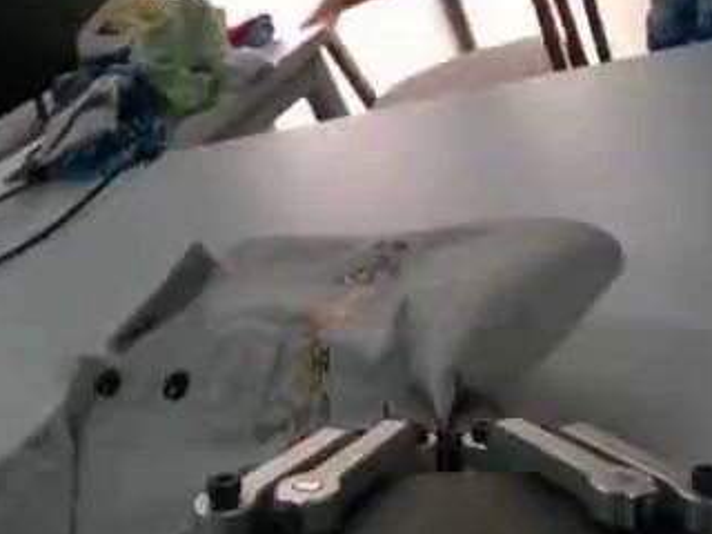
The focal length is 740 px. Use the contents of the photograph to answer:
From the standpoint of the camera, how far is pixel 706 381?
0.801ft

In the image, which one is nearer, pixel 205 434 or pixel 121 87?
pixel 205 434

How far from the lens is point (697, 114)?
1.289 ft

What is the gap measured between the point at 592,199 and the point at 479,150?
0.414ft

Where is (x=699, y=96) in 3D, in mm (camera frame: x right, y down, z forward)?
(199, -98, 408)

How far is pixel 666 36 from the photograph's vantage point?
3.891 ft

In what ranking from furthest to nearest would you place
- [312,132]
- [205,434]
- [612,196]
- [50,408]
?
1. [312,132]
2. [50,408]
3. [612,196]
4. [205,434]

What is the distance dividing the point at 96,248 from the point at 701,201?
1.708 feet

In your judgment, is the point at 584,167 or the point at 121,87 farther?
the point at 121,87

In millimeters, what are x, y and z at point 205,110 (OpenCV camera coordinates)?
(-194, -204, 979)

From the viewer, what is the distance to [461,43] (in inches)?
81.78

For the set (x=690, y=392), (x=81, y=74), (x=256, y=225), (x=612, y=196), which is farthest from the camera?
(x=81, y=74)

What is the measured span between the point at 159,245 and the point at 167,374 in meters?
0.259

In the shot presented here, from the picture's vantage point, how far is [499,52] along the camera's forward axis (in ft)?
5.181

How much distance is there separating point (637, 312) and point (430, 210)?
180 mm

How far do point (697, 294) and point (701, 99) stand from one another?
0.179 meters

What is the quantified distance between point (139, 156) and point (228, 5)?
68.09 inches

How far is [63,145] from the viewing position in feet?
3.102

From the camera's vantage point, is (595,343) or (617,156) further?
(617,156)

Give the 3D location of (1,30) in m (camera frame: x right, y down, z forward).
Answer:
(-0.493, -0.330, 1.066)

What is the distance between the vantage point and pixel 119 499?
1.062ft

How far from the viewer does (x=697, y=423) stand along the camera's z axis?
0.231 metres

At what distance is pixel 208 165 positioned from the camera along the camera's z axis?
0.741m
